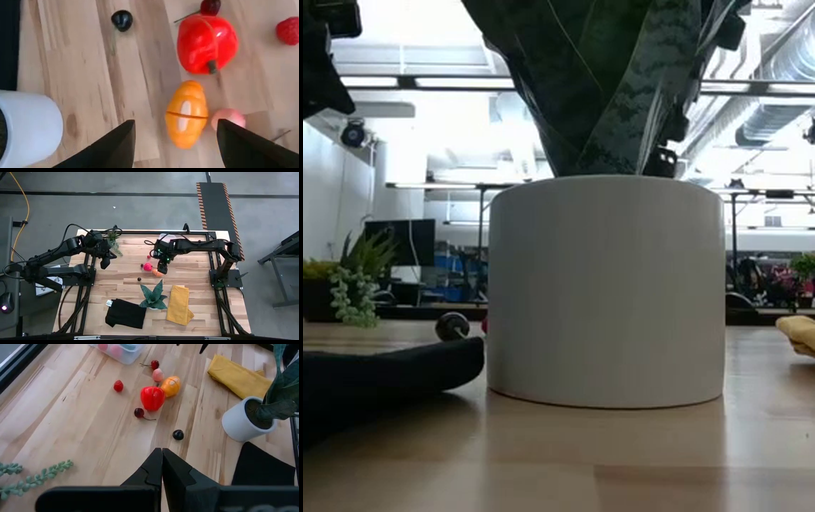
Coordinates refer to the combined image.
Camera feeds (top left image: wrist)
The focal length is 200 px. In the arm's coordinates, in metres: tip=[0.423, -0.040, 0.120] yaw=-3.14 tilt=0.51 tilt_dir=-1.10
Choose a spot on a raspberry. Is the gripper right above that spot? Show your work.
Raspberry: at (289, 30)
Going straight down, the gripper lands at: (194, 120)
Offset right in the image ≈ 0.092 m
Offset up in the image ≈ 0.087 m
Image right, in the arm's axes = (cos(yaw), sin(yaw)) = (cos(-3.14), sin(-3.14)) = (-1.000, -0.002)
Image up, in the arm's axes = (-sin(yaw), cos(yaw)) = (0.002, -1.000)
Move = offset right * image right + offset up * image up = 0.092 * (-1.000, -0.002) + 0.087 * (0.002, -1.000) = (-0.092, -0.087) m
New position = tip + move = (0.423, -0.040) + (-0.092, -0.087) = (0.331, -0.127) m
Length of the move = sqrt((-0.092)^2 + (-0.087)^2) = 0.127 m
Lined up (within 0.02 m)? 0.127 >= 0.02, so no
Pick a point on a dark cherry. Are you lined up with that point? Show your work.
Dark cherry: at (210, 5)
Going straight down, the gripper lands at: (194, 120)
Offset right in the image ≈ 0.017 m
Offset up in the image ≈ 0.119 m
Image right, in the arm's axes = (cos(yaw), sin(yaw)) = (cos(-3.14), sin(-3.14)) = (-1.000, -0.002)
Image up, in the arm's axes = (-sin(yaw), cos(yaw)) = (0.002, -1.000)
Move = offset right * image right + offset up * image up = 0.017 * (-1.000, -0.002) + 0.119 * (0.002, -1.000) = (-0.017, -0.119) m
New position = tip + move = (0.423, -0.040) + (-0.017, -0.119) = (0.406, -0.159) m
Length of the move = sqrt((-0.017)^2 + (-0.119)^2) = 0.120 m
Lined up (within 0.02 m)? 0.120 >= 0.02, so no
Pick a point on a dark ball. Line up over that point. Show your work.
Dark ball: at (121, 20)
Going straight down, the gripper lands at: (194, 120)
Offset right in the image ≈ -0.083 m
Offset up in the image ≈ 0.114 m
Image right, in the arm's axes = (cos(yaw), sin(yaw)) = (cos(-3.14), sin(-3.14)) = (-1.000, -0.002)
Image up, in the arm's axes = (-sin(yaw), cos(yaw)) = (0.002, -1.000)
Move = offset right * image right + offset up * image up = -0.083 * (-1.000, -0.002) + 0.114 * (0.002, -1.000) = (0.083, -0.114) m
New position = tip + move = (0.423, -0.040) + (0.083, -0.114) = (0.506, -0.154) m
Length of the move = sqrt(0.083^2 + (-0.114)^2) = 0.141 m
Lined up before the move (within 0.02 m)? 0.141 >= 0.02, so no
